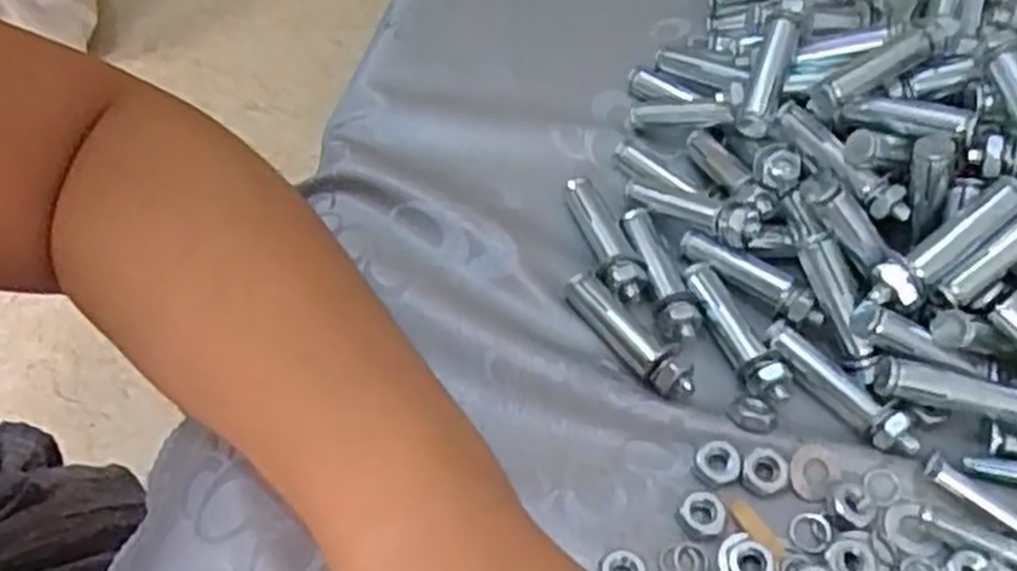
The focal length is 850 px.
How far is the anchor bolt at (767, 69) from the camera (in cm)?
30.4
